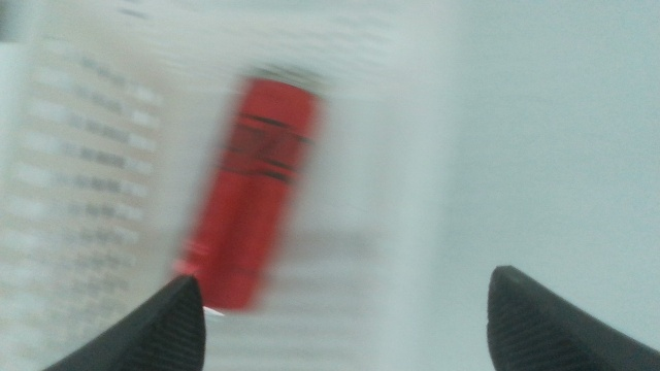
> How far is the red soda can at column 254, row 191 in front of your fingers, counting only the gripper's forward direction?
Roughly 15.1 centimetres ahead of the tips.
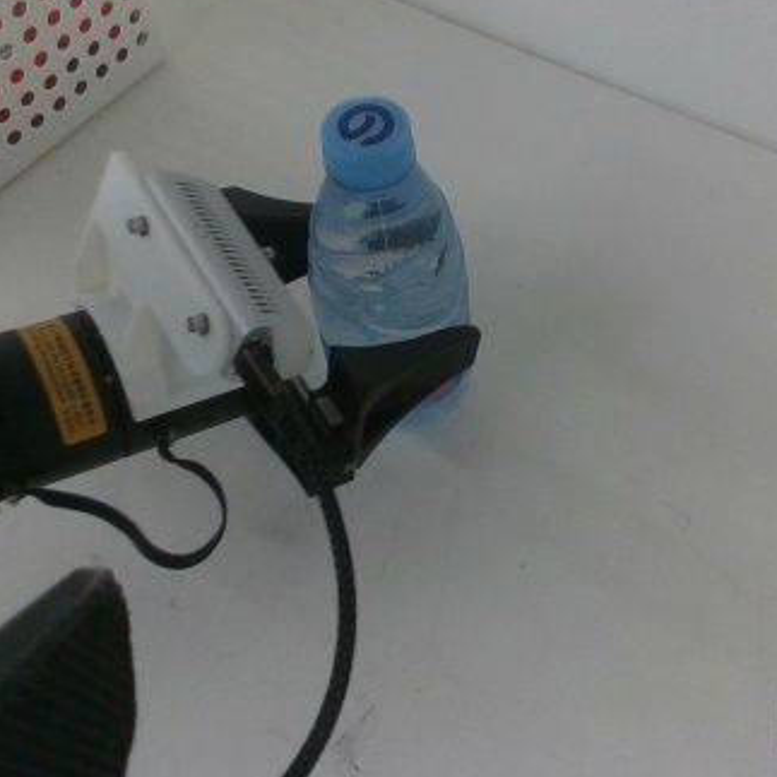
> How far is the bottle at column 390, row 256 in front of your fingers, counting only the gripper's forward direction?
Roughly 28.7 centimetres ahead of the tips.
